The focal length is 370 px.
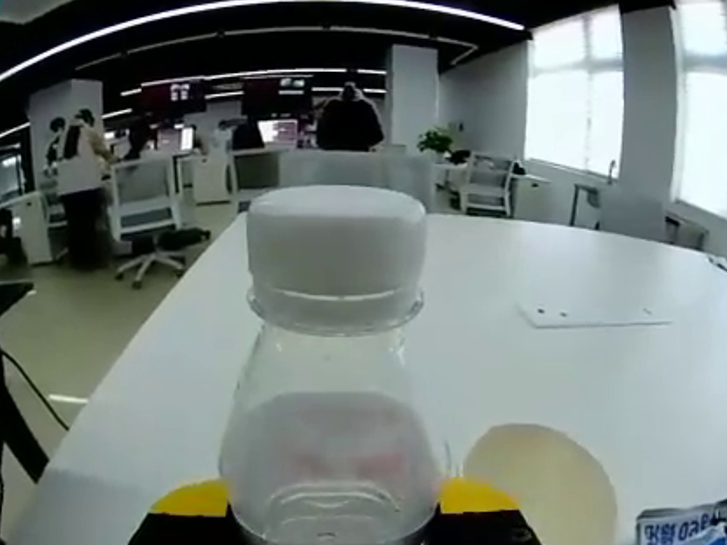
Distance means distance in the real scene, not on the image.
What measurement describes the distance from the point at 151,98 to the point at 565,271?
349.5 centimetres

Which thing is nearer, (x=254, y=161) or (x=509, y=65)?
(x=254, y=161)

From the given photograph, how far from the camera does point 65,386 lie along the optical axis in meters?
1.232

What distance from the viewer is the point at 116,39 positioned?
3.686 metres

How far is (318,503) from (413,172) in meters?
1.024

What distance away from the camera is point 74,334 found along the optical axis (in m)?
1.647

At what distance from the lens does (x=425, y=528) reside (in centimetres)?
7.6

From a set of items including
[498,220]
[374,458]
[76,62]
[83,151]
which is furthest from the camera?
[76,62]

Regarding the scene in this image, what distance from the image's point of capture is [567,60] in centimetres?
312.1

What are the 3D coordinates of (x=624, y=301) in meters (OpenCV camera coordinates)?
(0.423, 0.031, 0.485)

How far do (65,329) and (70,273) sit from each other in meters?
1.203

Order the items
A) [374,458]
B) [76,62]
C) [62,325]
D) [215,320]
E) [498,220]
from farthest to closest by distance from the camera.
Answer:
1. [76,62]
2. [62,325]
3. [498,220]
4. [215,320]
5. [374,458]

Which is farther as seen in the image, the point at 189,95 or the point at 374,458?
the point at 189,95

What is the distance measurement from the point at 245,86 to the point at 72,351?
2534 mm

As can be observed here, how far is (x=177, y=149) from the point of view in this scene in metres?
2.884

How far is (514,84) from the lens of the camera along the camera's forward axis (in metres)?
4.189

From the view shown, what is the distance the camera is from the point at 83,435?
19.2 centimetres

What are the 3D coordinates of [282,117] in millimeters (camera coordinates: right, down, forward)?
(-693, -1399, 3043)

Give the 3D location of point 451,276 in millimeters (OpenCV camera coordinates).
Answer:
(128, 5, 527)

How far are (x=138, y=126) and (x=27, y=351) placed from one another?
5.941 feet

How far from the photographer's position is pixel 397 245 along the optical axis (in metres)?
0.062

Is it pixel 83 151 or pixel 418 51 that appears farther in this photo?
pixel 418 51

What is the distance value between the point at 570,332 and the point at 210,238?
3.416 meters
